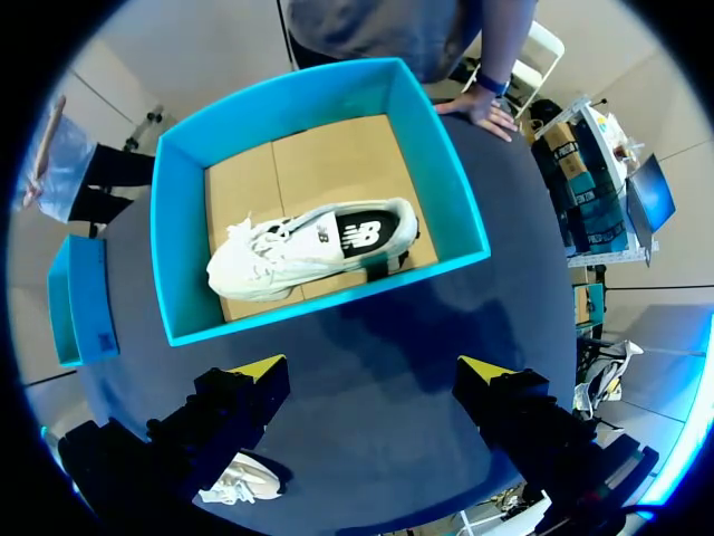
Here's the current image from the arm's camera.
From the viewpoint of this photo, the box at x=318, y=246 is 24 cm away.
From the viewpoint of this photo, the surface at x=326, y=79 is 24 cm away.
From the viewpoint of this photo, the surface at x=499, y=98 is 39 cm away.
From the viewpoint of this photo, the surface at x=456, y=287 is 36 cm away.
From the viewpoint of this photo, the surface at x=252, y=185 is 33 cm away.
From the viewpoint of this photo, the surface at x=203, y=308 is 28 cm away.
